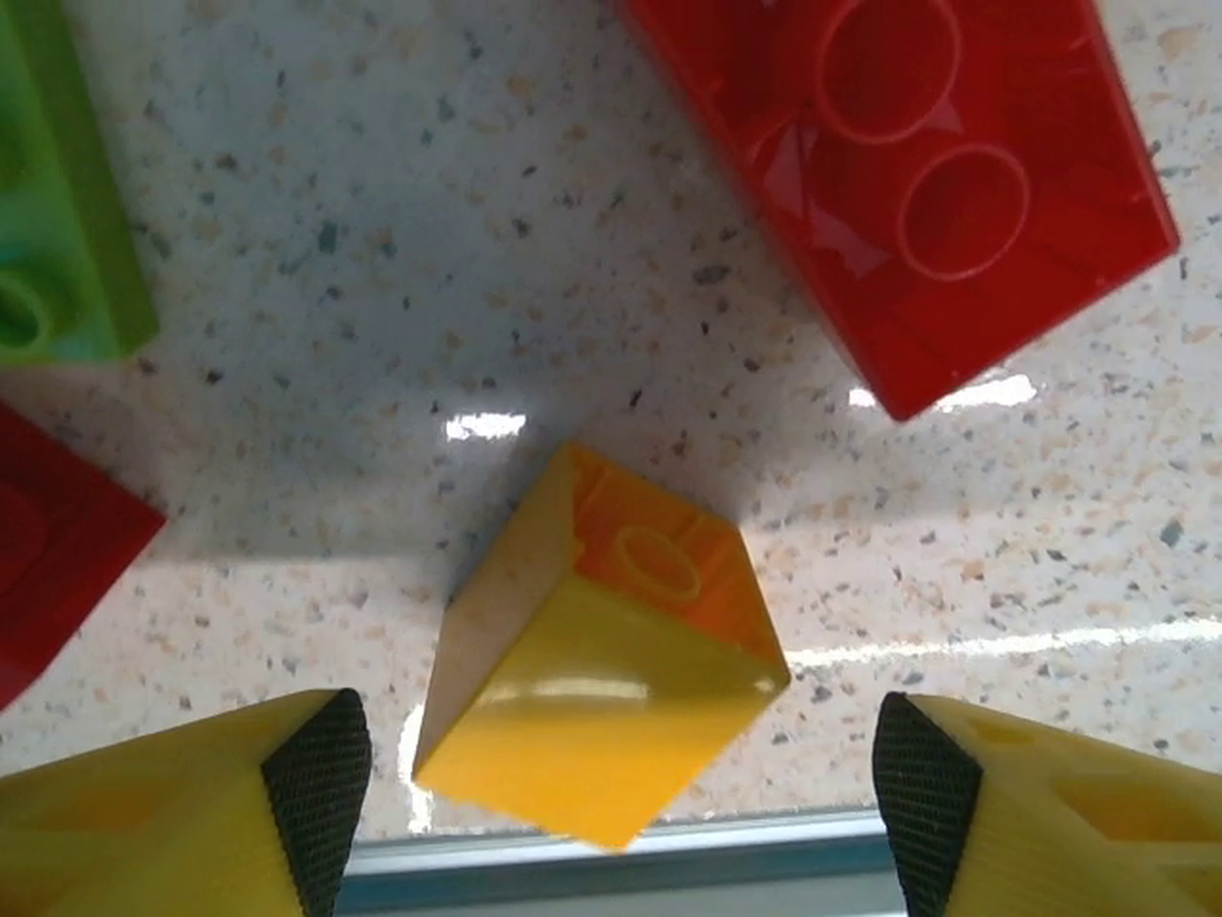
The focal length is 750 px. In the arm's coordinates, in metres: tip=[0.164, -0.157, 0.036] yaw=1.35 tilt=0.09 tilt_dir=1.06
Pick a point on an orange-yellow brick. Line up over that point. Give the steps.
Orange-yellow brick: pixel (602, 660)
Where the gripper would land: (620, 730)
Gap right in the image ≈ -0.002 m
Gap up in the image ≈ 0.014 m
Image right, in the arm's axes = (cos(yaw), sin(yaw)) = (cos(1.35), sin(1.35)) = (0.219, 0.976)
Image up, in the arm's axes = (-sin(yaw), cos(yaw)) = (-0.976, 0.219)
Move = gap right × image right + gap up × image up = -0.002 × (0.219, 0.976) + 0.014 × (-0.976, 0.219) = (-0.014, 0.001) m
New position = tip + move = (0.164, -0.157) + (-0.014, 0.001) = (0.150, -0.156) m
Length of the move = √((-0.014)² + 0.001²) = 0.014 m
Lined up before the move (within 0.02 m)? 0.014 < 0.02, so yes
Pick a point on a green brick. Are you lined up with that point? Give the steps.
Green brick: pixel (58, 191)
Where the gripper would land: (620, 730)
Gap right in the image ≈ -0.058 m
Gap up in the image ≈ 0.063 m
Image right, in the arm's axes = (cos(yaw), sin(yaw)) = (cos(1.35), sin(1.35)) = (0.219, 0.976)
Image up, in the arm's axes = (-sin(yaw), cos(yaw)) = (-0.976, 0.219)
Move = gap right × image right + gap up × image up = -0.058 × (0.219, 0.976) + 0.063 × (-0.976, 0.219) = (-0.074, -0.043) m
New position = tip + move = (0.164, -0.157) + (-0.074, -0.043) = (0.090, -0.200) m
Length of the move = √((-0.074)² + (-0.043)²) = 0.086 m
Lined up (within 0.02 m)? 0.086 ≥ 0.02, so no
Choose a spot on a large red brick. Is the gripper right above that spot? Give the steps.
Large red brick: pixel (917, 172)
Where the gripper would land: (620, 730)
Gap right in the image ≈ 0.027 m
Gap up in the image ≈ 0.066 m
Image right, in the arm's axes = (cos(yaw), sin(yaw)) = (cos(1.35), sin(1.35)) = (0.219, 0.976)
Image up, in the arm's axes = (-sin(yaw), cos(yaw)) = (-0.976, 0.219)
Move = gap right × image right + gap up × image up = 0.027 × (0.219, 0.976) + 0.066 × (-0.976, 0.219) = (-0.059, 0.041) m
New position = tip + move = (0.164, -0.157) + (-0.059, 0.041) = (0.105, -0.116) m
Length of the move = √((-0.059)² + 0.041²) = 0.072 m
Lined up (within 0.02 m)? 0.072 ≥ 0.02, so no
